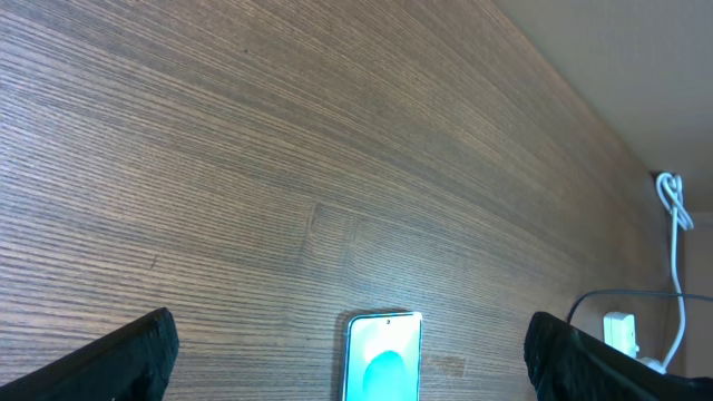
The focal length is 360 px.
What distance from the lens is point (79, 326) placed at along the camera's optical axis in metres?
0.17

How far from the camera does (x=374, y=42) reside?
0.29m

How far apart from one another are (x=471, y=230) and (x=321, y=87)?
19.4cm

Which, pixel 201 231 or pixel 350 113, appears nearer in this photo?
pixel 201 231

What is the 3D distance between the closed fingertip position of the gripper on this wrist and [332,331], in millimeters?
161

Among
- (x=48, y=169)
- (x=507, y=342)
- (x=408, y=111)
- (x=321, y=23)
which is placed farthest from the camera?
(x=507, y=342)

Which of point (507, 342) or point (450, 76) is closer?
point (450, 76)

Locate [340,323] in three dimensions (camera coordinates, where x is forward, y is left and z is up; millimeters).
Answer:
(250, 12, -84)

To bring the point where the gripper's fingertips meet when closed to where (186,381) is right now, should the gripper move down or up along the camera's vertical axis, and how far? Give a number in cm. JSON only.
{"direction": "down", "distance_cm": 6.2}

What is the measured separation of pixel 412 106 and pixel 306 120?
107 millimetres

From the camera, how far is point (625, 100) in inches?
20.31

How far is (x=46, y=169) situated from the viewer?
163 mm

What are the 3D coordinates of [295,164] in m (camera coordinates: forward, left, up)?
(0.239, 0.041, 0.025)

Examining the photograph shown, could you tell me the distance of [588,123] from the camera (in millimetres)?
532

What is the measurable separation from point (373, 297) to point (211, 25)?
0.21 meters

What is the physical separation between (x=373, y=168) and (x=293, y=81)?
0.282 ft

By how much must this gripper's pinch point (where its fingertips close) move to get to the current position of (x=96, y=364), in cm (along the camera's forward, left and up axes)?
(-2.9, 4.7, 0.4)

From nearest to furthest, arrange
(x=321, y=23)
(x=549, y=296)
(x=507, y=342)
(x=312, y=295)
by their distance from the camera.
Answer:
(x=312, y=295) < (x=321, y=23) < (x=507, y=342) < (x=549, y=296)

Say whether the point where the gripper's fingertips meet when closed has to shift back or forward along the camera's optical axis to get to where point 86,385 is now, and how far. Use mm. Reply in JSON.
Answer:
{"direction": "back", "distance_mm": 31}

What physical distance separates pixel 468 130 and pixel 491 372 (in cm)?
23.7

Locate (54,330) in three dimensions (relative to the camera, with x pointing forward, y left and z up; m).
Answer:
(0.161, 0.136, -0.058)

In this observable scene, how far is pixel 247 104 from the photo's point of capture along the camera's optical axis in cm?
22.3

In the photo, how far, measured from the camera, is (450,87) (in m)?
0.34

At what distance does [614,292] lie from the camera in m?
0.54

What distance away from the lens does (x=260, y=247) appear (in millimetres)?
220

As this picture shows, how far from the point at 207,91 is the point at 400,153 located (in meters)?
0.15

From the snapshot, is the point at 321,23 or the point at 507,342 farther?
the point at 507,342
